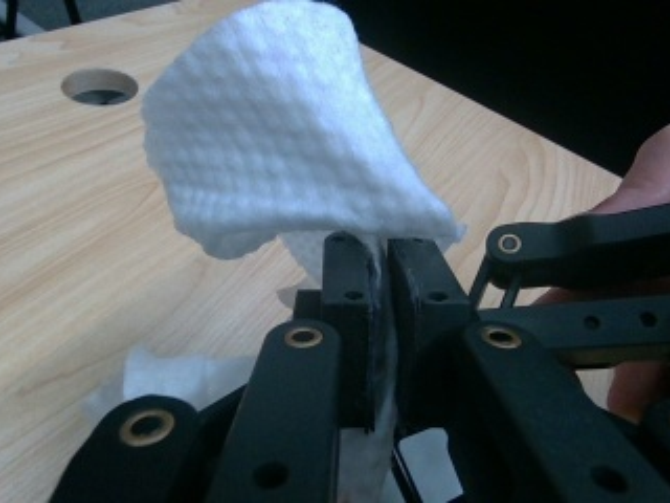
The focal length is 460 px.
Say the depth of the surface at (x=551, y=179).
37.1 centimetres

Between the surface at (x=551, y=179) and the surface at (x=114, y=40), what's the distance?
37.3 centimetres

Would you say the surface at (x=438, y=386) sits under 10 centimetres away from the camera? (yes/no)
yes

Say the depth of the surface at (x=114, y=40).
36.6 centimetres

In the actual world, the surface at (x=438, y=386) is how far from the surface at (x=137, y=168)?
25.1 centimetres

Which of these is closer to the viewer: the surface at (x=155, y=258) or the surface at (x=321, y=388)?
the surface at (x=321, y=388)

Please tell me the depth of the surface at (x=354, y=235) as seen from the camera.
10.2 centimetres

